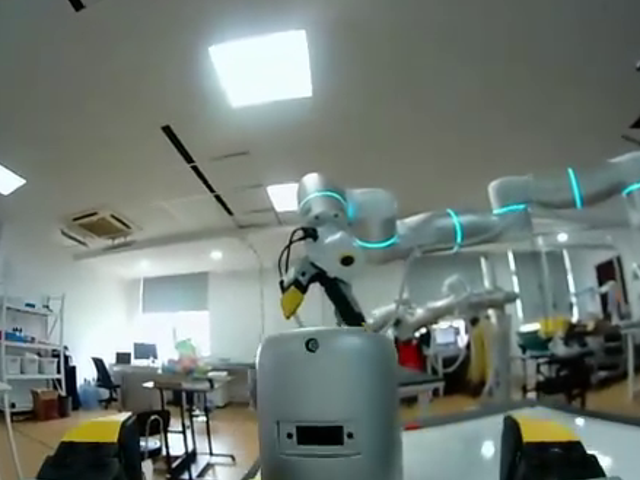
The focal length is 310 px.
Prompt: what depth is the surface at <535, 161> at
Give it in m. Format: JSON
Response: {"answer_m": 2.72}

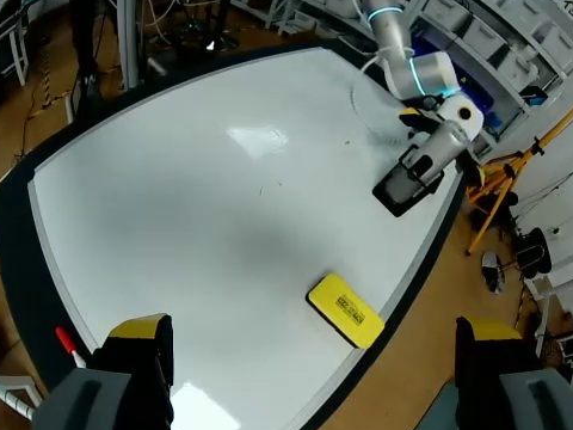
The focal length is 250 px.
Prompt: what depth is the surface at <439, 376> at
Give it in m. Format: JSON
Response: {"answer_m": 1.02}

